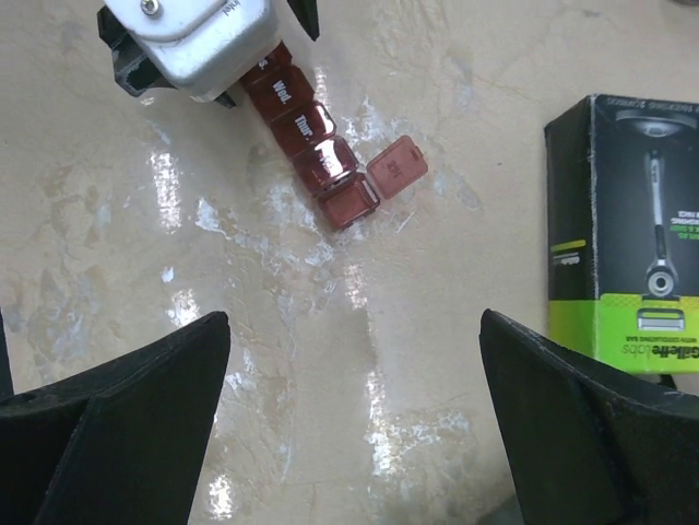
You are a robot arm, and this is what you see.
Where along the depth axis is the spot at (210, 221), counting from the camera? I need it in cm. 29.8
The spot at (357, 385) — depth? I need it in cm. 30.0
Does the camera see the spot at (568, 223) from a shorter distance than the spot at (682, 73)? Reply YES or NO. YES
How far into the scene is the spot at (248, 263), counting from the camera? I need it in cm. 29.9
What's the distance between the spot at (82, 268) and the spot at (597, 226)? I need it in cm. 34.0
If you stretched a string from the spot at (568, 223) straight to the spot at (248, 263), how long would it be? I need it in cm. 22.3
